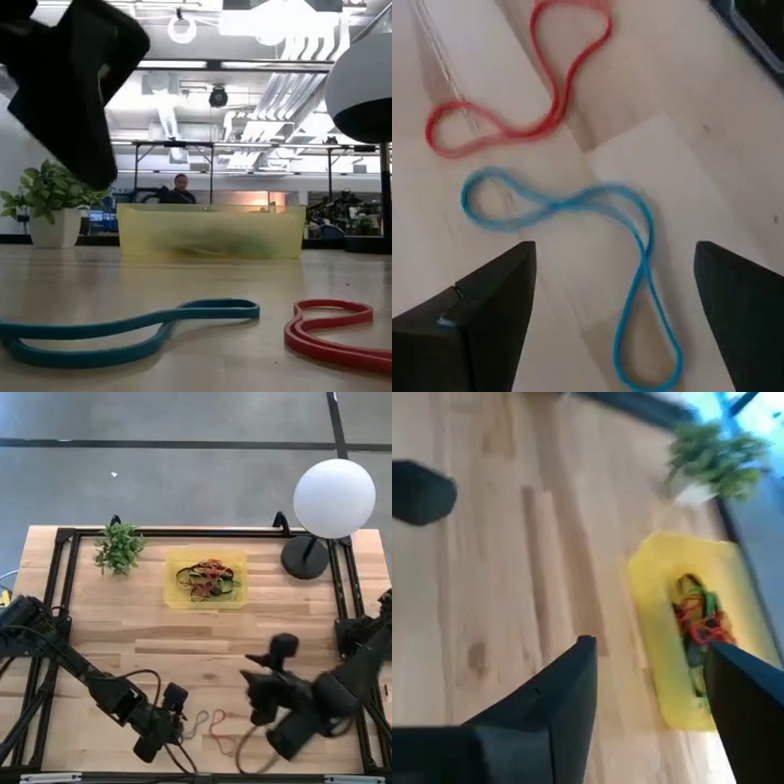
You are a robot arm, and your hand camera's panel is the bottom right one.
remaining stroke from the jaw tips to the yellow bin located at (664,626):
29.1 cm
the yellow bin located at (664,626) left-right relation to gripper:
right
